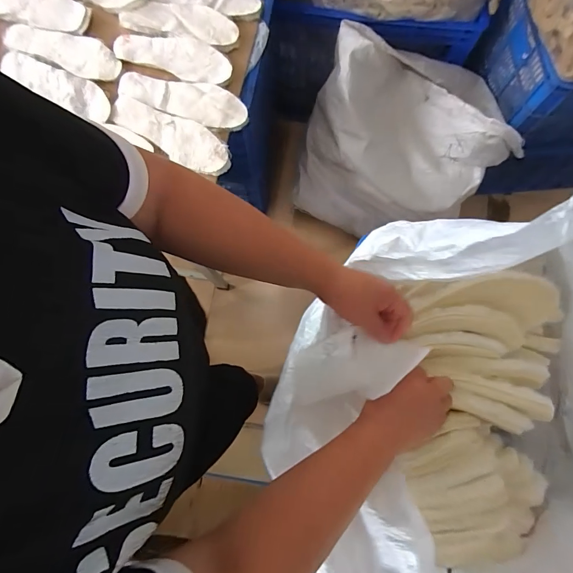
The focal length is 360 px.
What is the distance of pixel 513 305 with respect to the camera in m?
0.492

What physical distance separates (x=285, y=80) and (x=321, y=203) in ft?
1.425

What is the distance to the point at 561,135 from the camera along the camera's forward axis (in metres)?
1.046

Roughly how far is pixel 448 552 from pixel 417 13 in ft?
3.716

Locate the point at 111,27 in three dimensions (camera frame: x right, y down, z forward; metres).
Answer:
(-0.384, -0.571, 0.815)

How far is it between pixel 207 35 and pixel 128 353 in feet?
2.678

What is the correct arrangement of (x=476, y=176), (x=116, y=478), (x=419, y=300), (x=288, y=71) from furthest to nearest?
(x=288, y=71)
(x=476, y=176)
(x=419, y=300)
(x=116, y=478)

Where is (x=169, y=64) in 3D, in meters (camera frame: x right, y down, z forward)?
(-0.255, -0.487, 0.806)

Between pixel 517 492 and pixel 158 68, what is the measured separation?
101.8 centimetres

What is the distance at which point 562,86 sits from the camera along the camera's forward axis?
0.827m

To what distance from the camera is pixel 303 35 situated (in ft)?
3.424

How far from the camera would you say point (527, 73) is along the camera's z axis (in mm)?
925

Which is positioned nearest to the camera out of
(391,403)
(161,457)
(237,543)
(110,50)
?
(161,457)

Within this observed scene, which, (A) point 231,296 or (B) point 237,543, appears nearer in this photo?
(B) point 237,543

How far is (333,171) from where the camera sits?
1091 mm

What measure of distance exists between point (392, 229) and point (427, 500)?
36.2 centimetres

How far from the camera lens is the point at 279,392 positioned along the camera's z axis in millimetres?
538

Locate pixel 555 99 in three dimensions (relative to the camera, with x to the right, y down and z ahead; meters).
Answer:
(0.668, -0.463, 0.860)

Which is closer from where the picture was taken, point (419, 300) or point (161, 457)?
point (161, 457)

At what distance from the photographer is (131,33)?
32.20 inches

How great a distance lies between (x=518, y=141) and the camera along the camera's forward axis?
0.888 metres

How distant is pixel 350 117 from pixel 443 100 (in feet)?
0.889

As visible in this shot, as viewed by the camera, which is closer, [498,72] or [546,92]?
[546,92]
